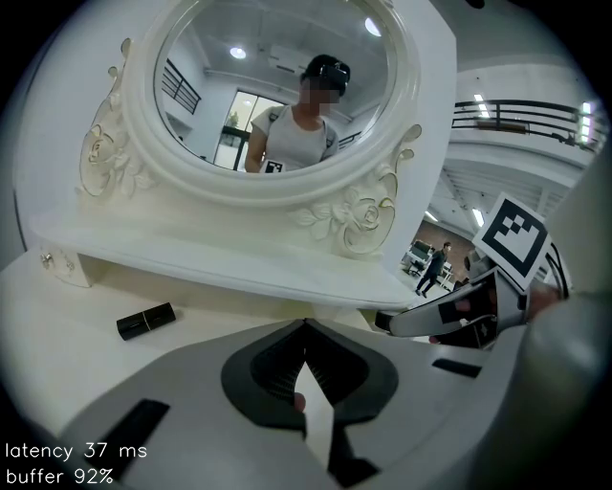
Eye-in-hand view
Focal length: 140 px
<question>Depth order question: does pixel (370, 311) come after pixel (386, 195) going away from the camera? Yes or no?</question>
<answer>No.</answer>
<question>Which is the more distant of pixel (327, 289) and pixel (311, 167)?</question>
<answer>pixel (311, 167)</answer>
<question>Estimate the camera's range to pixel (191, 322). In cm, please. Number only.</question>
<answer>14.8</answer>
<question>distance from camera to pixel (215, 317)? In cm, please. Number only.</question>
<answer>17.3</answer>
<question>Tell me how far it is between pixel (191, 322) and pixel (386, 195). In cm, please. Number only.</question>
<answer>38.9</answer>
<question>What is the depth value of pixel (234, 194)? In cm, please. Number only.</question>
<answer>18.6</answer>
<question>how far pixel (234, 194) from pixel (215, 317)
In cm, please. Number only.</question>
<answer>17.5</answer>
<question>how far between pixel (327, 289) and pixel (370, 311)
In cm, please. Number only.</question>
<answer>8.0</answer>
